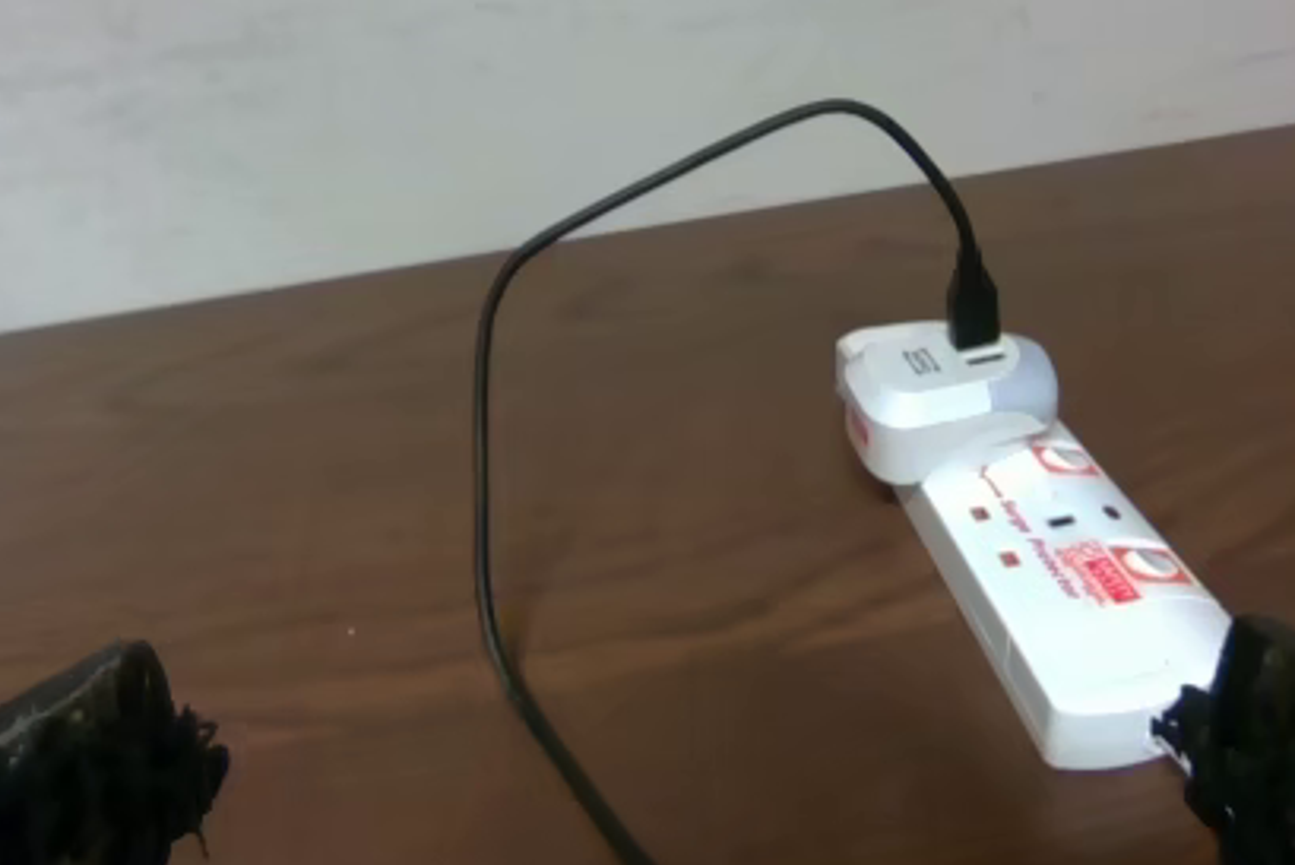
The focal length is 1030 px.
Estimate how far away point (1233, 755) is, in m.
0.09
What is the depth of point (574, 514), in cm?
39.6
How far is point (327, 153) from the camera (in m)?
0.58
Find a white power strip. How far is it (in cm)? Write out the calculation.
Location: (1097, 616)
Opposite edges: (985, 647), (1168, 545)
Apparent size = √((1168 − 985)² + (647 − 545)²) = 210 px
Physical size ≈ 6.3 cm
Depth = focal length × physical size / apparent size = 1030 × 6.3 / 210 = 30.9 cm
